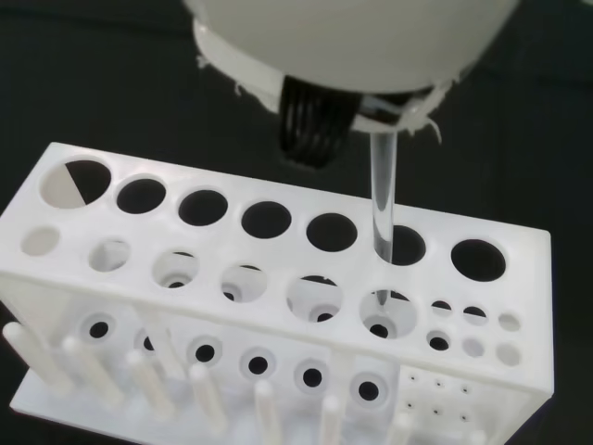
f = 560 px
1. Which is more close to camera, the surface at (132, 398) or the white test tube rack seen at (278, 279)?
The white test tube rack seen at (278, 279).
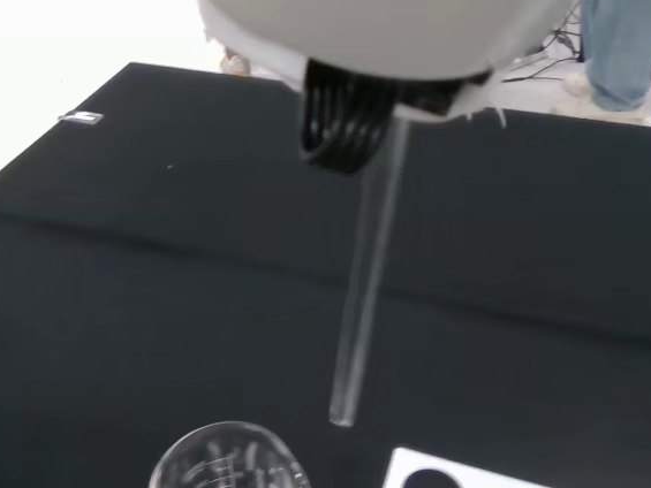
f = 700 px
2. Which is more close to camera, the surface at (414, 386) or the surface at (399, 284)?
The surface at (414, 386).
